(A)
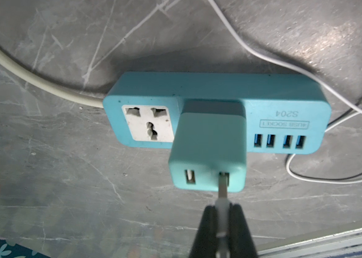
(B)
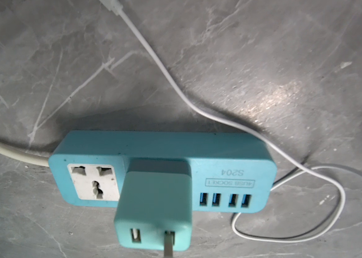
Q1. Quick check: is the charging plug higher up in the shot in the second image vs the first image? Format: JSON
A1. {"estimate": "no"}

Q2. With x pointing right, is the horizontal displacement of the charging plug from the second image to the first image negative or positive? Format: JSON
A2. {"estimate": "positive"}

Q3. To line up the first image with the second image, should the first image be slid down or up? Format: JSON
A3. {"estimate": "down"}

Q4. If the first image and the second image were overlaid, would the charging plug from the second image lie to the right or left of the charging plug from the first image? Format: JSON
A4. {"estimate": "left"}

